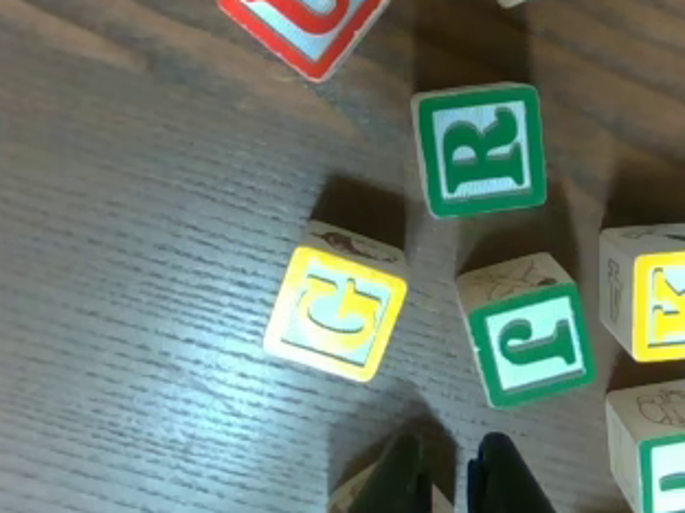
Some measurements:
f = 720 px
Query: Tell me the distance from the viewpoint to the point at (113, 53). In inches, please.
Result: 7.9 in.
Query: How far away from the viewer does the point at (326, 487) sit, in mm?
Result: 231 mm.
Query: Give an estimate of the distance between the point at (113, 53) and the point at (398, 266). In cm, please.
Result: 9.6 cm.
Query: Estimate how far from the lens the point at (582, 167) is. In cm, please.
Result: 20.0 cm.
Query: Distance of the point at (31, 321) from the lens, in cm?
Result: 22.1 cm.
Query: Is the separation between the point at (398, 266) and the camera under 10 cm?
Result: No.
